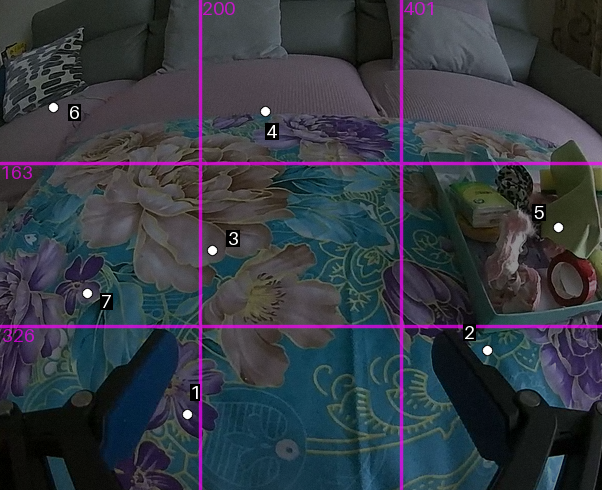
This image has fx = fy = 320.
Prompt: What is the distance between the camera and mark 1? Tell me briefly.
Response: Looking through the camera, mark 1 is about 18.3 centimetres away.

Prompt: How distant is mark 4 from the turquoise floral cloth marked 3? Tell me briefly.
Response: The straight-line distance between the turquoise floral cloth marked 3 and mark 4 is 35.0 centimetres.

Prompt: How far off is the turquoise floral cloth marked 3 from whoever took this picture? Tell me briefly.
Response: Looking through the camera, the turquoise floral cloth marked 3 is about 29.3 centimetres away.

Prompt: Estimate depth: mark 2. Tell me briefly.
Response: From the viewpoint of this photo, mark 2 is 20.9 centimetres away.

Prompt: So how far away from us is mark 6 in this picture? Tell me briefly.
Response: The z-distance from the camera to mark 6 is 73.9 centimetres.

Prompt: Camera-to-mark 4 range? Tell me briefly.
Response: Mark 4 is at a depth of 53.7 centimetres.

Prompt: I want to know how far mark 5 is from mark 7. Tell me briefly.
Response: Going straight from mark 5 to mark 7 covers 45.2 centimetres.

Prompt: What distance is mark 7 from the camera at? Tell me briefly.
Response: Mark 7 sits 24.9 centimetres from the camera.

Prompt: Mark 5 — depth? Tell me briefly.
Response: Mark 5 is at a depth of 22.1 centimetres.

